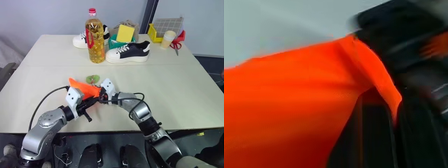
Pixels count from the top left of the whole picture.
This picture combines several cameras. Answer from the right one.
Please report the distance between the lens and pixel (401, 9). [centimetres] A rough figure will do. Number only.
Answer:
12
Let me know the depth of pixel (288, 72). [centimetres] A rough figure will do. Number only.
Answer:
11
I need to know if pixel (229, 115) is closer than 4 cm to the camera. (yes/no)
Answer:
no
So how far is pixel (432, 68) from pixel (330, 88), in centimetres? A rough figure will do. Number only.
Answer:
4
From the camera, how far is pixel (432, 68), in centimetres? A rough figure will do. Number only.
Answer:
11
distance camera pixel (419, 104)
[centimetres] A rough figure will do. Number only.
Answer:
8
